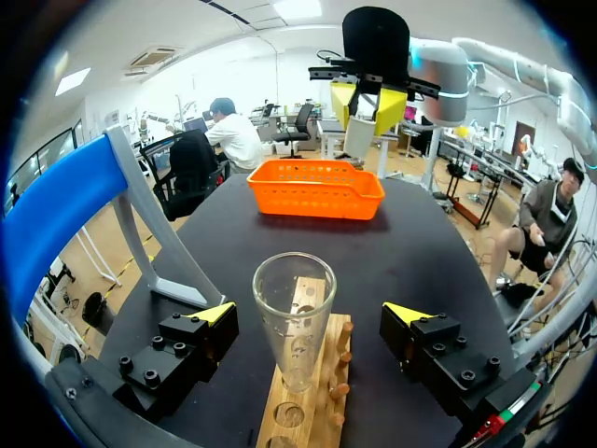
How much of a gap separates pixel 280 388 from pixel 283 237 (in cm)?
27.6

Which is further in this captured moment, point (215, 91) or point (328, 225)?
point (215, 91)

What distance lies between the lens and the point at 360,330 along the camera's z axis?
234 millimetres

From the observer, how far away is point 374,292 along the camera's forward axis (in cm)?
28.2

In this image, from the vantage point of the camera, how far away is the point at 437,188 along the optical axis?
2.13 meters

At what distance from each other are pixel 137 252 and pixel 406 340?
33.2cm

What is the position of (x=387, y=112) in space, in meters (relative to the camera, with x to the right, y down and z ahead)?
(0.053, -0.081, 0.107)

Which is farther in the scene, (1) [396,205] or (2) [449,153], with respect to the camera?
(2) [449,153]

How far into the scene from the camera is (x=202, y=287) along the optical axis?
0.23 m

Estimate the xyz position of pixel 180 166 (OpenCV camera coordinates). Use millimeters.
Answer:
(-763, -401, 959)

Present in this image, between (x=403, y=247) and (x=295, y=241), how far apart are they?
214mm

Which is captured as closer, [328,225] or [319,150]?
[328,225]

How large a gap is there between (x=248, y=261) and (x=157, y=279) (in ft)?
0.58

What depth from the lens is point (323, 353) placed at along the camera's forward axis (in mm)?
197

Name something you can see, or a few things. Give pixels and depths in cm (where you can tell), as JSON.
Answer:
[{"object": "stopper", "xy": [357, 137], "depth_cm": 11.3}, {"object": "clear test tube", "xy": [294, 312]}]

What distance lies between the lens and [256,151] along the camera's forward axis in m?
1.64

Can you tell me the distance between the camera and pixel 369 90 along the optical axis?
0.16 m

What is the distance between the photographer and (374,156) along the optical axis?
3468mm
